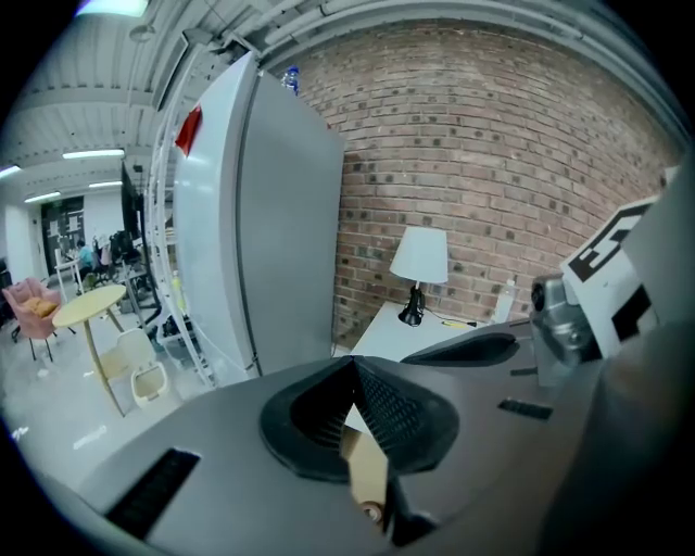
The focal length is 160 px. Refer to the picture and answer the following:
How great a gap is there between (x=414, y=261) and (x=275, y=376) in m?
0.524

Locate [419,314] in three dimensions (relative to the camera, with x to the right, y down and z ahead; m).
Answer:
(0.282, 0.162, 0.625)

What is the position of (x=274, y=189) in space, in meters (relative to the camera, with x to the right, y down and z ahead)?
(-0.206, -0.232, 0.395)

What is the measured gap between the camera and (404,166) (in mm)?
629

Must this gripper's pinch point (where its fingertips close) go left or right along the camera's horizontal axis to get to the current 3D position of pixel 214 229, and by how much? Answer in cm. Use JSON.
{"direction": "left", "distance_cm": 30.2}

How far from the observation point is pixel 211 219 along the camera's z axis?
29.1 cm

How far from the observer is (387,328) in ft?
1.902

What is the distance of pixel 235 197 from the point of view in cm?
30.3

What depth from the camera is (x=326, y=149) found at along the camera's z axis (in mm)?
543

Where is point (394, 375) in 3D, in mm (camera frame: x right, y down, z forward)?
(23, 52, 75)

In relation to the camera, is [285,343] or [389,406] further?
[285,343]

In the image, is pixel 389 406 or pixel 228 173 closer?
pixel 389 406

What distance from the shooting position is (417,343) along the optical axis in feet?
1.652

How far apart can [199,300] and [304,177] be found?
0.541 metres

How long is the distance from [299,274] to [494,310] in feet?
2.703

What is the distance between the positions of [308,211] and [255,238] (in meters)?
0.234

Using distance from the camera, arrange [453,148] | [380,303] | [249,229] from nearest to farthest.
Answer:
[249,229] < [453,148] < [380,303]

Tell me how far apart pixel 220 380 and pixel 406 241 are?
3.525 feet

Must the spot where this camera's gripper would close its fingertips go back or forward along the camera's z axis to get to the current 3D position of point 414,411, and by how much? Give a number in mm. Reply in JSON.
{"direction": "back", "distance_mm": 61}

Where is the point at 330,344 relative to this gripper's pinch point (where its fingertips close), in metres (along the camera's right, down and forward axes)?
(-0.127, 0.384, 0.856)

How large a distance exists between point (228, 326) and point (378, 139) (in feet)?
3.060

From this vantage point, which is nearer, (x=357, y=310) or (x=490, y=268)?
(x=490, y=268)

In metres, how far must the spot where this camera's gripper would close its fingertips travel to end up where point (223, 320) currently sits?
0.436

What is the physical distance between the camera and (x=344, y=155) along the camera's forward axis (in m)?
0.725

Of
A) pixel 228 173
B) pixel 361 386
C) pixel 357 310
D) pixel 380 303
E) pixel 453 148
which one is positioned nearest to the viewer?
pixel 361 386

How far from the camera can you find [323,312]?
791mm

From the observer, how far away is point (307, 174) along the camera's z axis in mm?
495
